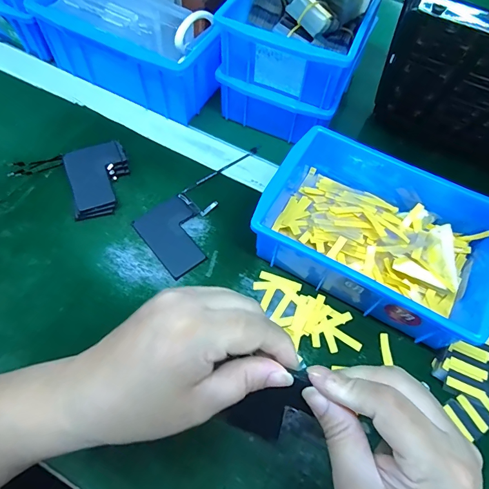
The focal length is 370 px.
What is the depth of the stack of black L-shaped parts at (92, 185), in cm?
37.6
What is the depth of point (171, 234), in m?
0.36
